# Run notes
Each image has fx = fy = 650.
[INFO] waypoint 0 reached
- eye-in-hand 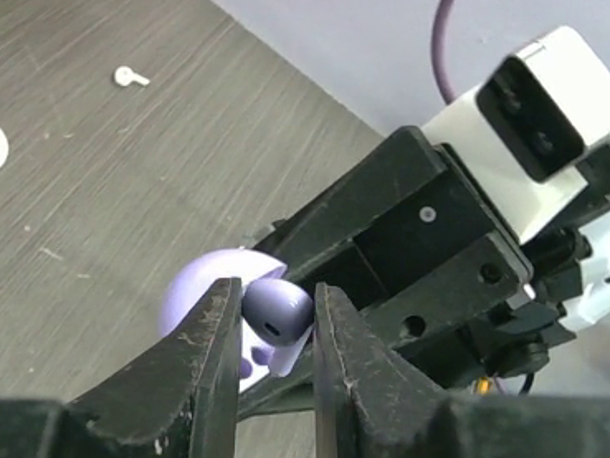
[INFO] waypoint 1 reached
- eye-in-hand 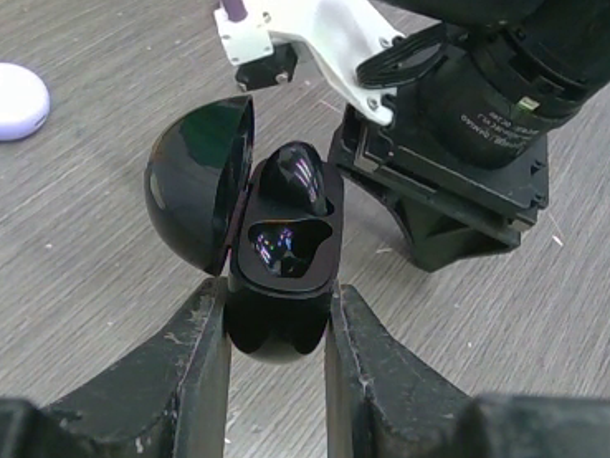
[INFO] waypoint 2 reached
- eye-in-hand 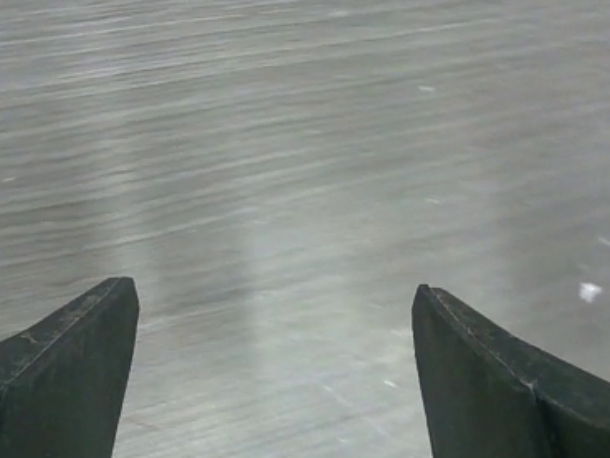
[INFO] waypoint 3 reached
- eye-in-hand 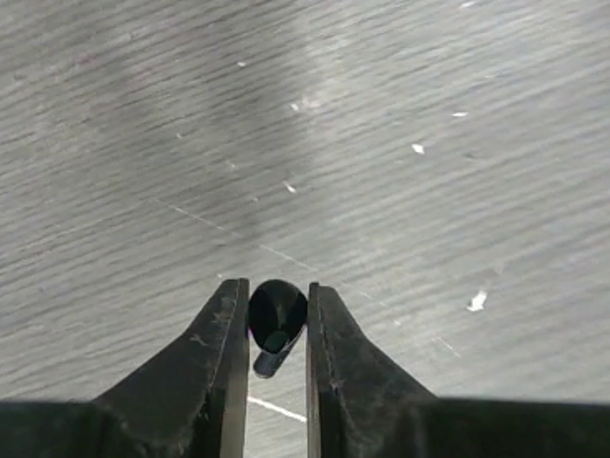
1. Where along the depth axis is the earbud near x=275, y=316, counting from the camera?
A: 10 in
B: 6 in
B
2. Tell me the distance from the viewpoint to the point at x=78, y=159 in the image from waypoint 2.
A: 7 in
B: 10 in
B
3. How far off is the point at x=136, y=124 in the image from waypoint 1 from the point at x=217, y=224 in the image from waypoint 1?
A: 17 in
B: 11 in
B
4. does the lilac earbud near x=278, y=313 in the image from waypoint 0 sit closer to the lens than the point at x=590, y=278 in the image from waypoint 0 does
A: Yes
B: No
A
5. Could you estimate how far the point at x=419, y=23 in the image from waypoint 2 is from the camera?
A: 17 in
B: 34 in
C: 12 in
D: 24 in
C
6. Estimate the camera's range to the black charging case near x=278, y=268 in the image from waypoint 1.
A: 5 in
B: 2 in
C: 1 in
A
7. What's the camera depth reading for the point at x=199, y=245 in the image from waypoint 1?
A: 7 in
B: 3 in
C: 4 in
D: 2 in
C
